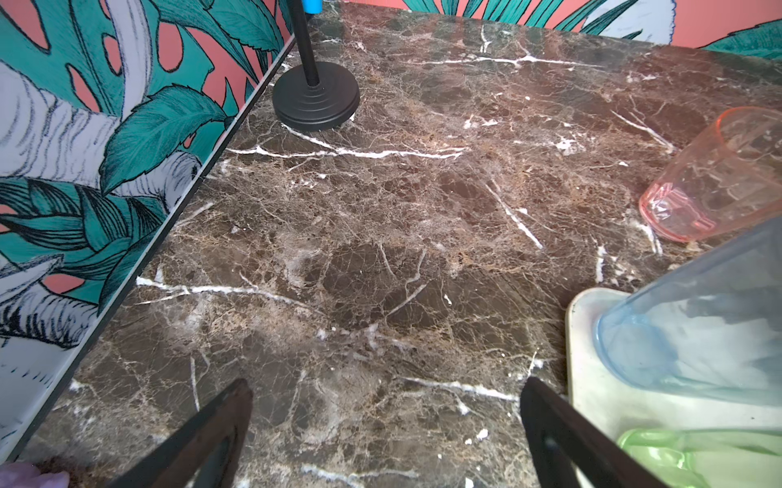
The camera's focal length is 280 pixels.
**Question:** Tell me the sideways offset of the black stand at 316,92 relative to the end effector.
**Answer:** It comes to 0.079 meters left.

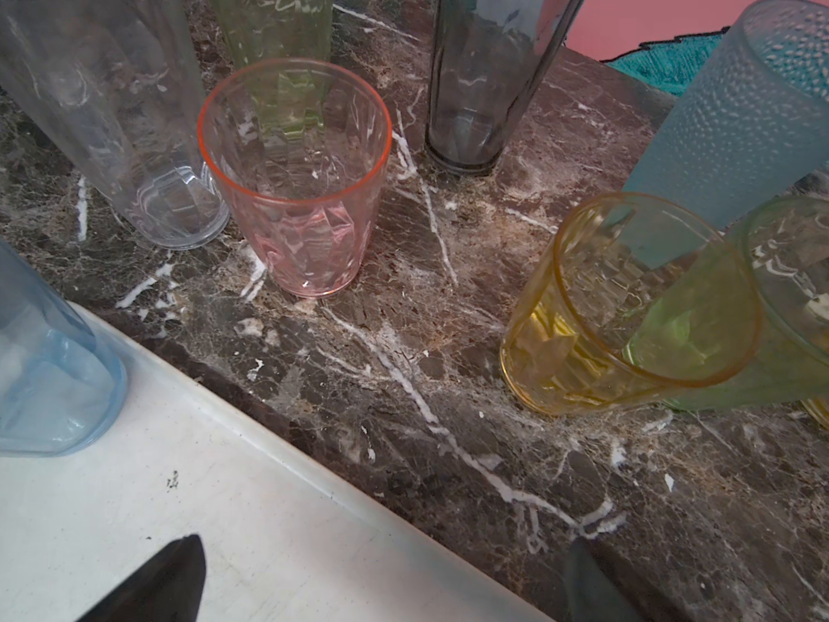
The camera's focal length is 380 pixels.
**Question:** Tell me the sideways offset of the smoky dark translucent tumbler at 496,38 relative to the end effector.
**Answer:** It comes to 0.066 meters right.

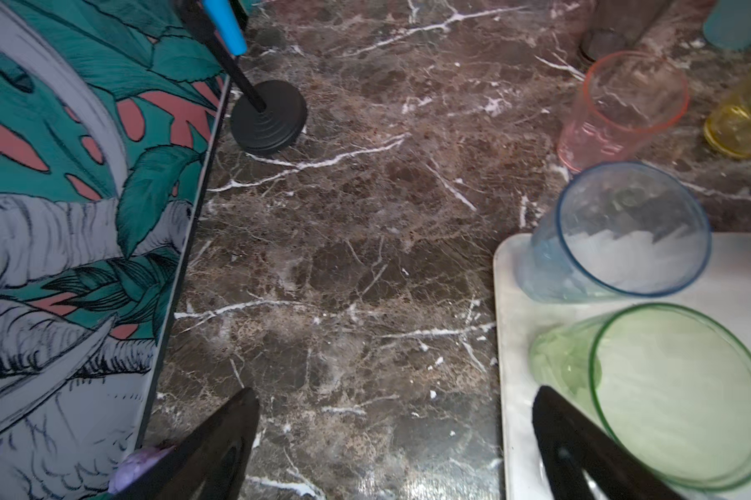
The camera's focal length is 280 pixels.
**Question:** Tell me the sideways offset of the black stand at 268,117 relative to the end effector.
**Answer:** It comes to 0.168 meters left.

